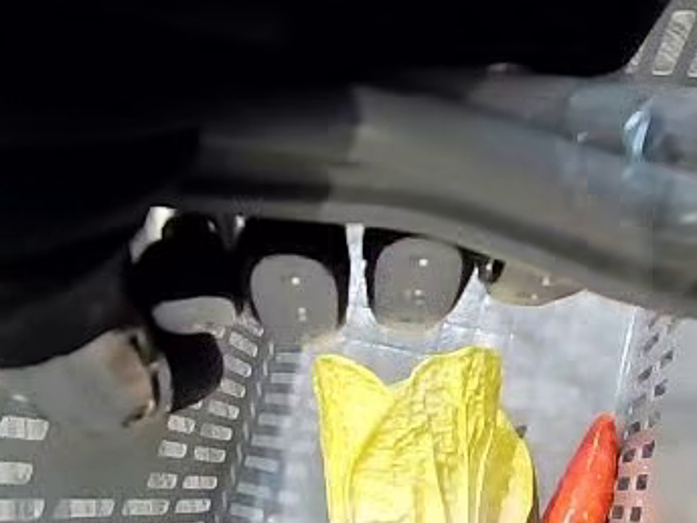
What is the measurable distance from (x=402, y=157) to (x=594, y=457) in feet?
0.913

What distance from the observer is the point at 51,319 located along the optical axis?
7.0cm

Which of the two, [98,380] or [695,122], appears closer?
[695,122]

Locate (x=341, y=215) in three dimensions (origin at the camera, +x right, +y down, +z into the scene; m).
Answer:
(-0.001, -0.005, 0.073)

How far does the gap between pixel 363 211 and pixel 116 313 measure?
0.035 meters

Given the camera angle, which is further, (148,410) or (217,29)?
(148,410)

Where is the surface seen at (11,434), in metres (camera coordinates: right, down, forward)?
(-0.123, 0.063, 0.211)

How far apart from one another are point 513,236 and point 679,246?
15mm

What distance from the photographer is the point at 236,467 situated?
35.7 cm

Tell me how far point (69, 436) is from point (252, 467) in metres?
0.147

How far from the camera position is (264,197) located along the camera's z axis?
0.232 ft

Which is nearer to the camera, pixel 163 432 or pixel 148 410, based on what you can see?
pixel 148 410

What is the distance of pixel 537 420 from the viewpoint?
1.091 ft

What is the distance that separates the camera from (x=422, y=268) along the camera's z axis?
8.8 centimetres

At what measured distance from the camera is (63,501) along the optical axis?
237mm

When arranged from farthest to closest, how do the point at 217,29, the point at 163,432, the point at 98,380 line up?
the point at 163,432 > the point at 98,380 > the point at 217,29

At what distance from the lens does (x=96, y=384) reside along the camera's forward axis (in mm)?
83

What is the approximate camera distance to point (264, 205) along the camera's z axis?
0.072 metres

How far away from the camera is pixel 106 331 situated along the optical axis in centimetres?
7.8

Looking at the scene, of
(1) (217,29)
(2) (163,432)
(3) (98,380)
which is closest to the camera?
(1) (217,29)

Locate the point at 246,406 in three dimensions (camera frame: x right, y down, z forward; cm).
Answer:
(-6.3, 8.8, 36.2)
